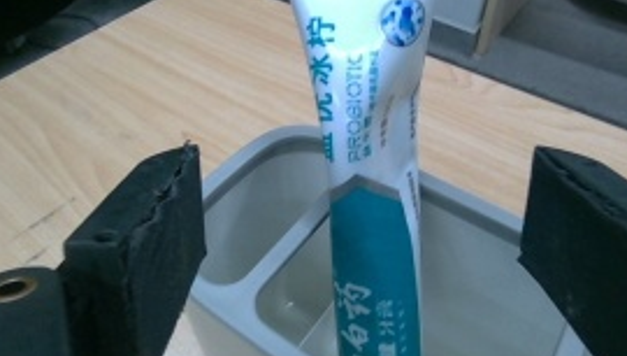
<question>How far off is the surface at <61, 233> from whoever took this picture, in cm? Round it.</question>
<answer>Approx. 29 cm.</answer>
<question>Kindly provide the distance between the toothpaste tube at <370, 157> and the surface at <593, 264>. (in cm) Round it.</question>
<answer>Approx. 7 cm.</answer>
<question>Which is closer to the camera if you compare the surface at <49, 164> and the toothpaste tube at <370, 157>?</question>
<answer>The toothpaste tube at <370, 157>.</answer>
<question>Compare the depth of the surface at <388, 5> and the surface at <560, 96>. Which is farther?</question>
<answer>The surface at <560, 96>.</answer>
